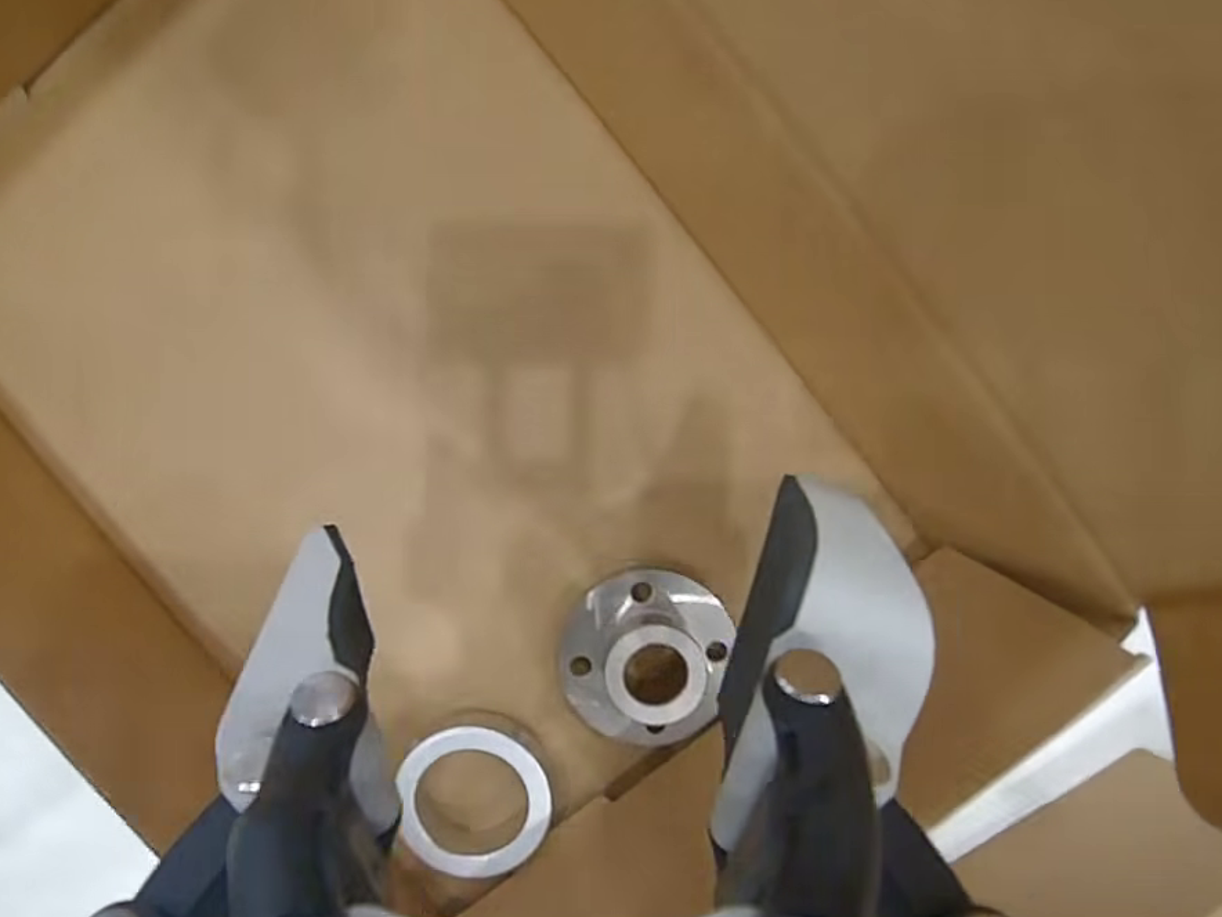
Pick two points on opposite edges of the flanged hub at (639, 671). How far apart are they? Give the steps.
Real span ≈ 6.0 cm
Edges: (622, 743), (664, 570)
Apparent span = √((664 − 622)² + (743 − 570)²) = 178 px
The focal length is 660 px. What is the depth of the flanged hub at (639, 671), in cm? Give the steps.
Depth = focal length × real span / apparent span = 660 × 6.0 / 178 = 22.2 cm
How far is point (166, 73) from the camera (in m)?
0.206
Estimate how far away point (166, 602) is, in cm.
21.9
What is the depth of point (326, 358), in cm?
21.5
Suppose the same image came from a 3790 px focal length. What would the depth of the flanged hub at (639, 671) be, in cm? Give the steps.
Depth = focal length × real span / apparent span = 3790 × 6.0 / 178 = 127.8 cm
